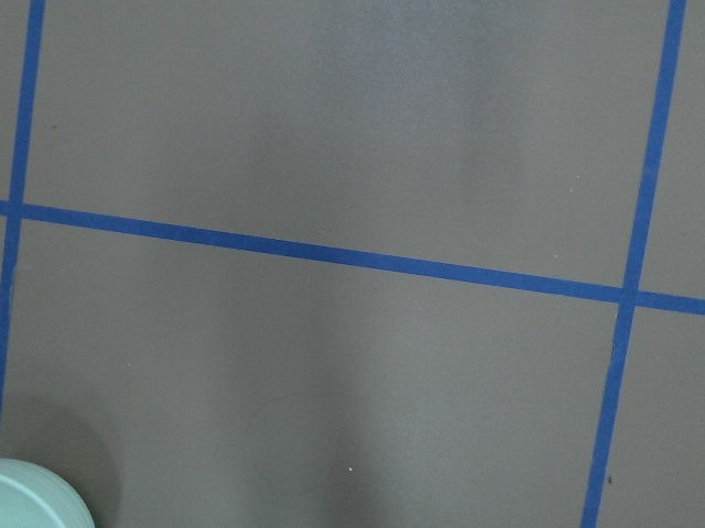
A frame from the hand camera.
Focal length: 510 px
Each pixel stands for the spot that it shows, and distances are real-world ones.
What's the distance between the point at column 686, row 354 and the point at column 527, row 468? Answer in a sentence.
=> The actual distance between the point at column 686, row 354 and the point at column 527, row 468 is close to 4.9 inches.
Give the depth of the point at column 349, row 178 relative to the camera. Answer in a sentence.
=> The depth at the point at column 349, row 178 is 12.8 inches.
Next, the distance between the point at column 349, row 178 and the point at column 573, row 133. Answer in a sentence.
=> The vector from the point at column 349, row 178 to the point at column 573, row 133 has a length of 5.6 inches.
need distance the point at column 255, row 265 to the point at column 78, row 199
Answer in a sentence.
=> A string stretched from the point at column 255, row 265 to the point at column 78, row 199 would measure 4.9 inches.
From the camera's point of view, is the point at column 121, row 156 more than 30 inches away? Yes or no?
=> no
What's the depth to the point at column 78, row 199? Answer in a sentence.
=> The range from the camera to the point at column 78, row 199 is 13.1 inches.
